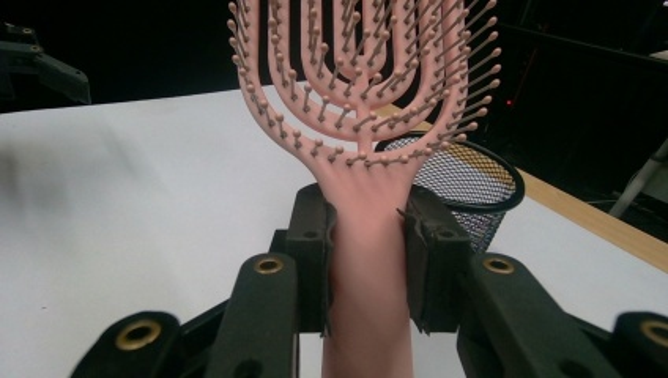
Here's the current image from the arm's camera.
closest to lens, the spot at column 95, row 249 or the spot at column 654, row 180: the spot at column 95, row 249
point-to-point distance the spot at column 654, row 180–the spot at column 186, row 285: 162.3 centimeters
camera depth of the spot at column 478, row 210: 17.6 centimeters
depth of the spot at column 186, row 285: 23.1 centimeters
the spot at column 197, row 259 vs the spot at column 523, row 123 farther: the spot at column 523, row 123
distance from the spot at column 71, row 273 to the spot at column 478, row 210: 25.9 centimeters
est. distance the spot at column 523, row 123 to the spot at column 95, row 249: 177.0 centimeters
